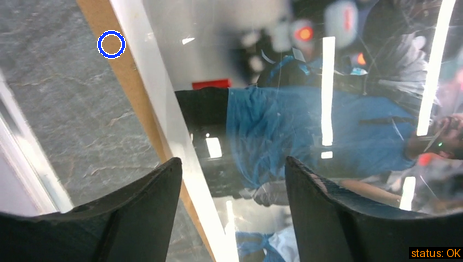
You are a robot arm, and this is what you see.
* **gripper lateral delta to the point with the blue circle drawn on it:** left 6.8 centimeters
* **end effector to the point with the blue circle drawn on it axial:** 4.4 centimeters
